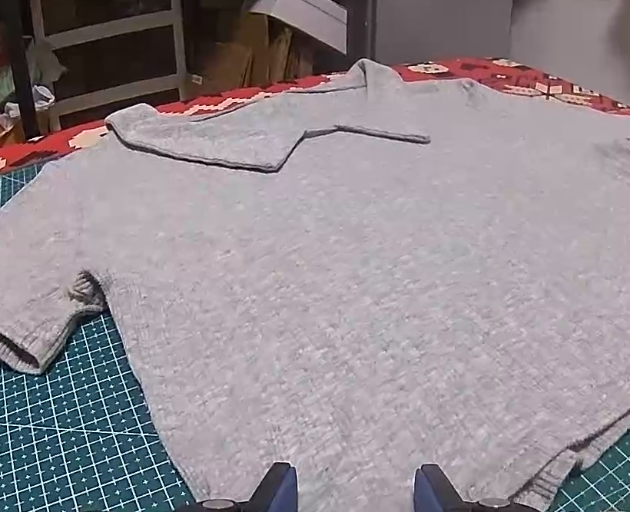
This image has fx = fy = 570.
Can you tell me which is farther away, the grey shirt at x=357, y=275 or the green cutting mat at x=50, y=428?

the grey shirt

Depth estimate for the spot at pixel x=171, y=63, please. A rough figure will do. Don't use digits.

one hundred seventy-four centimetres

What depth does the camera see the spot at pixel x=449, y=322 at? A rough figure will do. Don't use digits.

twenty-three centimetres

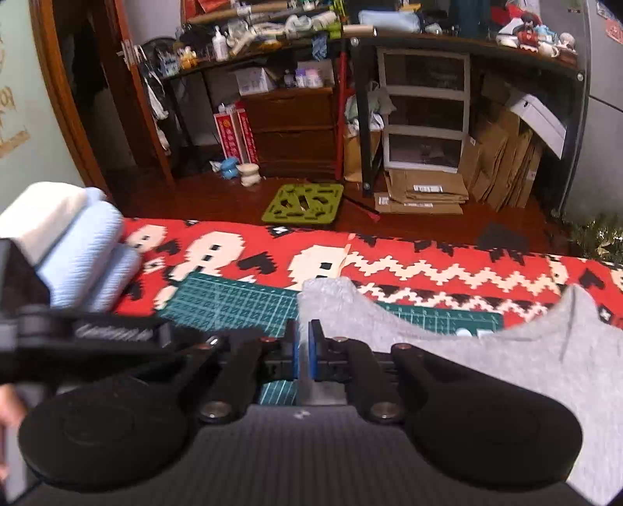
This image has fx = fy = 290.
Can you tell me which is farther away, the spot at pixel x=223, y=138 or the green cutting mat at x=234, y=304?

the spot at pixel x=223, y=138

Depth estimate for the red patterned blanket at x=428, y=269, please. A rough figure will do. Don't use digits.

twenty-five centimetres

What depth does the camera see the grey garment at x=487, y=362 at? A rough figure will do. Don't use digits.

sixteen centimetres

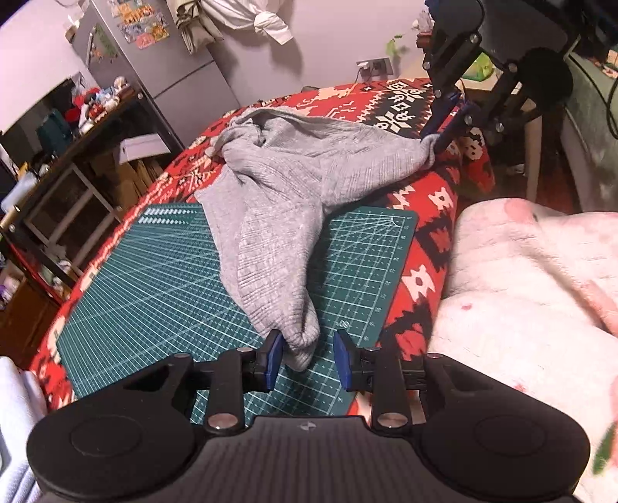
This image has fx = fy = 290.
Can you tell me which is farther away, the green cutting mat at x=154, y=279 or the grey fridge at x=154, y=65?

the grey fridge

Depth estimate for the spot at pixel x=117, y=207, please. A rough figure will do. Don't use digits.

one hundred forty centimetres

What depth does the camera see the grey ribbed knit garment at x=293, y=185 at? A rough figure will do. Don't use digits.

twenty-five centimetres

